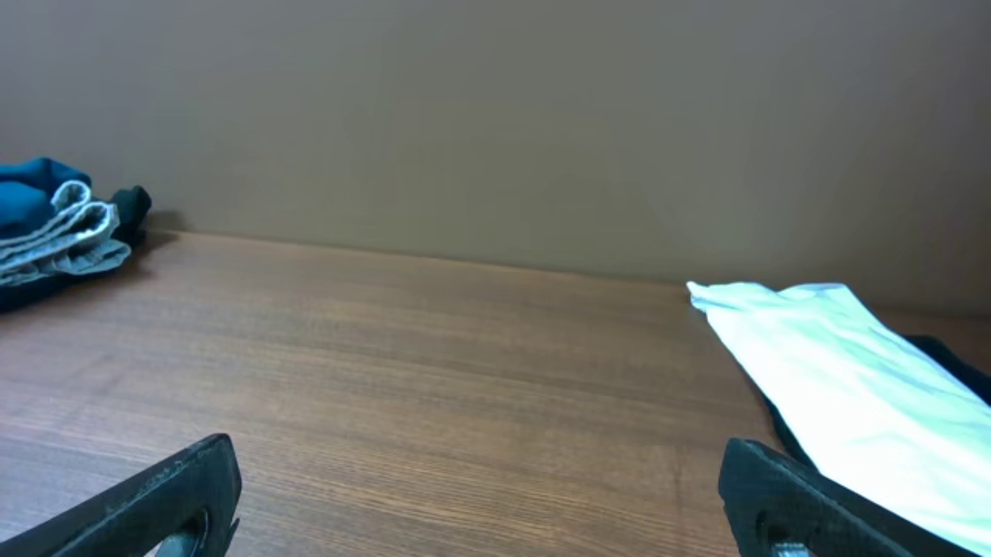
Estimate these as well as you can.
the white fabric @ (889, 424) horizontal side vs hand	Right.
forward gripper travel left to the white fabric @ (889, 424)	21.3 centimeters.
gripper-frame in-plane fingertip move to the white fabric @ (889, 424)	28.7 centimeters to the right, 17.5 centimeters down.
